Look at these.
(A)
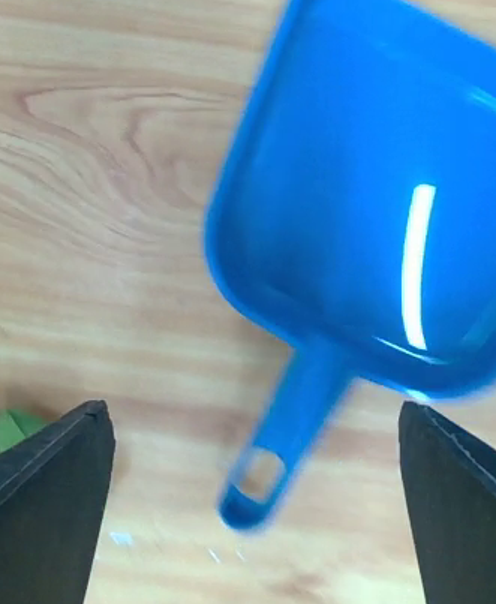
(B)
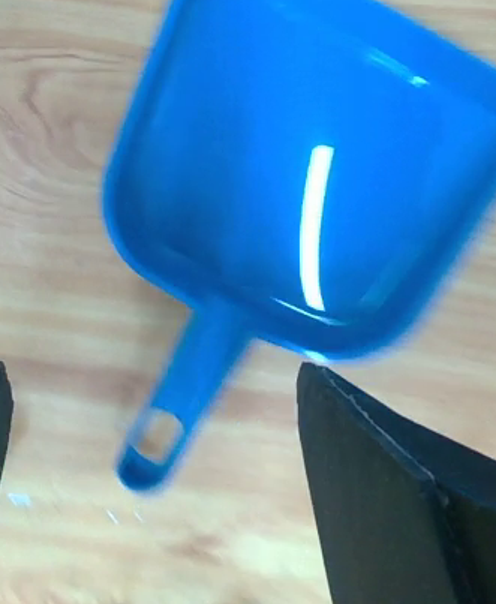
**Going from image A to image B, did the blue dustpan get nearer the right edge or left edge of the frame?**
Left edge

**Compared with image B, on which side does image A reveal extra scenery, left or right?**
Left

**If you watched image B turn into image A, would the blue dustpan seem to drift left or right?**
Right

